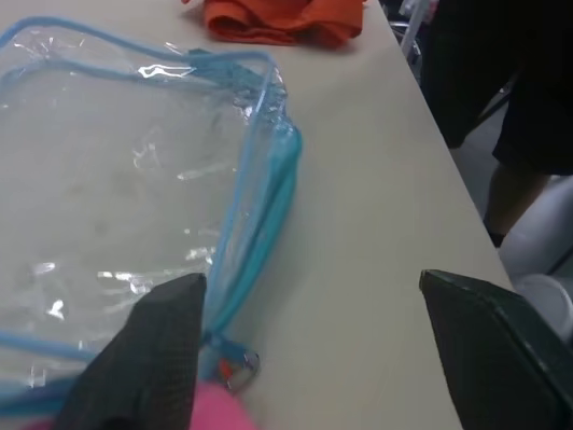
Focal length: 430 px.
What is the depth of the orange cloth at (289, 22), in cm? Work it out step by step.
True size ≈ 14.6 cm
Edge pixels: (205, 22), (362, 22)
Apparent size = 362 - 205 = 157 px
Distance from the camera = focal length × true size / apparent size = 430 × 14.6 / 157 = 40.0 cm
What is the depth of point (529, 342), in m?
0.064
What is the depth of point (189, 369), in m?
0.081
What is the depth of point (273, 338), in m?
0.171
